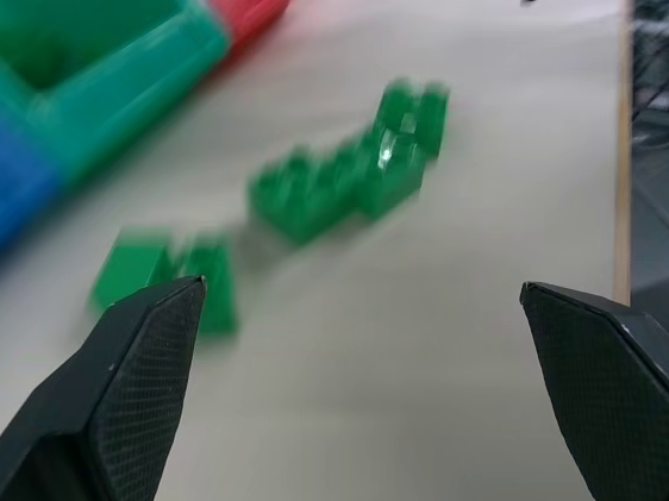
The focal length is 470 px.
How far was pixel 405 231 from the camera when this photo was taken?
0.633 feet

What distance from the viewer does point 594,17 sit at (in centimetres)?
31.8

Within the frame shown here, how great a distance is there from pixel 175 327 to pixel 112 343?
17 millimetres

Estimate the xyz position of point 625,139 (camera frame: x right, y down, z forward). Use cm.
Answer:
(14.0, -5.3, 22.6)

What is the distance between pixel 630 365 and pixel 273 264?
13.4 cm

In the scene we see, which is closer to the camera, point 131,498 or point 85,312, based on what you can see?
point 131,498

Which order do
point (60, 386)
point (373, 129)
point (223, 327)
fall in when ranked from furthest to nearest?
1. point (373, 129)
2. point (223, 327)
3. point (60, 386)

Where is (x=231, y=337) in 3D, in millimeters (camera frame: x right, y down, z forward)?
(-35, 30, 160)

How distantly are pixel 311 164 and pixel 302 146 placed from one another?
0.031 m

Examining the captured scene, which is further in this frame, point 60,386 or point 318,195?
point 318,195

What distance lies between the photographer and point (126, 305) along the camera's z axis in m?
0.076

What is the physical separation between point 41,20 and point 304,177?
20.0 cm

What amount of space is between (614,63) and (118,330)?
31.0 cm

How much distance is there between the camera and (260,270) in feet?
0.595

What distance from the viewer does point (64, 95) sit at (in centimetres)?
19.0

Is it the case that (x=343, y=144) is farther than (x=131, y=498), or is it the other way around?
(x=343, y=144)

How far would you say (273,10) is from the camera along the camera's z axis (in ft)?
0.974

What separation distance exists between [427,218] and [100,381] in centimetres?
15.7

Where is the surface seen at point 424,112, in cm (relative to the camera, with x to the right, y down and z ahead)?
(4.3, -6.7, 22.9)

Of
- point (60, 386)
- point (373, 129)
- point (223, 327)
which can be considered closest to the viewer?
point (60, 386)

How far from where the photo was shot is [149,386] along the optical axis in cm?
7.0

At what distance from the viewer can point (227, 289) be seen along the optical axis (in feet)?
0.537

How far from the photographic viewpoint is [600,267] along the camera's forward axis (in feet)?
0.566
